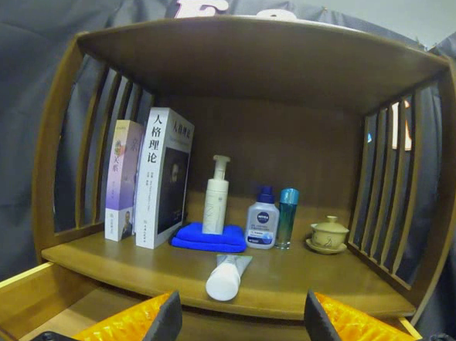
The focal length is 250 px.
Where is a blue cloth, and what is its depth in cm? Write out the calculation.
Pixel: (225, 242)
Edges: (174, 235), (244, 239)
Size in pixels = √((244 - 174)² + (239 - 235)²) = 70 px
Physical size ≈ 12.6 cm
Depth = focal length × physical size / size in pixels = 250 × 12.6 / 70 = 45.0 cm
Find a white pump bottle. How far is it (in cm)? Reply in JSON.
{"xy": [215, 204], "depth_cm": 49.1}
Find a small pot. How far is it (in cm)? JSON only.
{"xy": [328, 238], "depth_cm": 46.8}
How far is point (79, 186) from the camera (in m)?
0.363
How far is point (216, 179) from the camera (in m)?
0.495
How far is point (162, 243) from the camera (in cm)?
43.2
